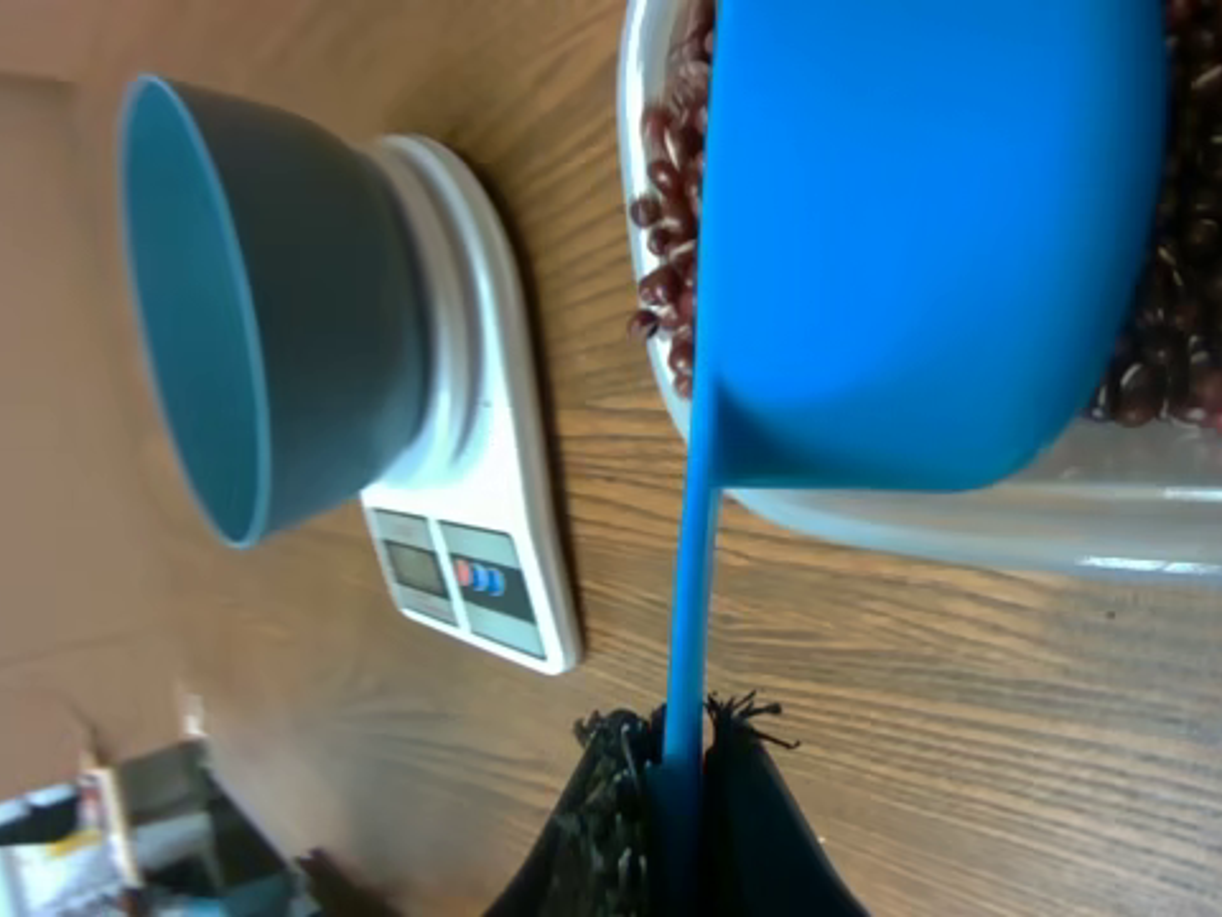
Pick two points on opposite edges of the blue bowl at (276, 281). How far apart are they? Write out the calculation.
True span ~ 13.6 cm
Edges: (233, 98), (326, 508)
Span in pixels = sqrt((326 - 233)**2 + (508 - 98)**2) = 420 px
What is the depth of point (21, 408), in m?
0.926
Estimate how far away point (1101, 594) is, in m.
0.180
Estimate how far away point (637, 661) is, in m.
0.311
